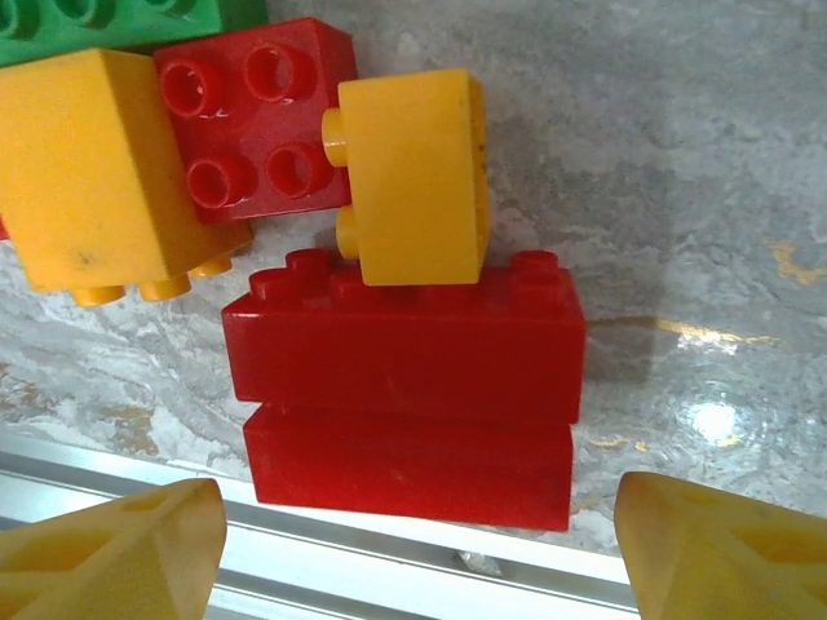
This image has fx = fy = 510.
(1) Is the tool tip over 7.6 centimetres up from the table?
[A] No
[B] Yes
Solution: [A]
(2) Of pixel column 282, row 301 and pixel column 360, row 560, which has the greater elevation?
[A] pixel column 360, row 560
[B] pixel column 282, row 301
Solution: [B]
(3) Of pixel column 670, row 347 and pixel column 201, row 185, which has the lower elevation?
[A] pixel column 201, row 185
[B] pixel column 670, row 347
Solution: [B]
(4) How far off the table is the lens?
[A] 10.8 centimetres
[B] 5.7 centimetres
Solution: [A]
